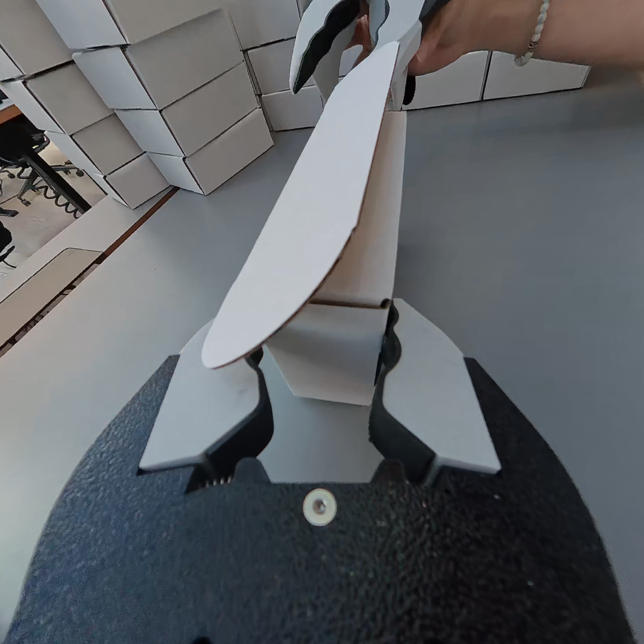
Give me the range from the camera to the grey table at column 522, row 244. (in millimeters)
217 mm
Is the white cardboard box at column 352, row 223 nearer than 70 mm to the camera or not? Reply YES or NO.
NO
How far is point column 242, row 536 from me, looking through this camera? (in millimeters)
45 mm
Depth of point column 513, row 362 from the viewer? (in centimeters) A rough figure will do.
17 cm
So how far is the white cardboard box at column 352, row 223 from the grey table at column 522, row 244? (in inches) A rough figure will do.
8 in
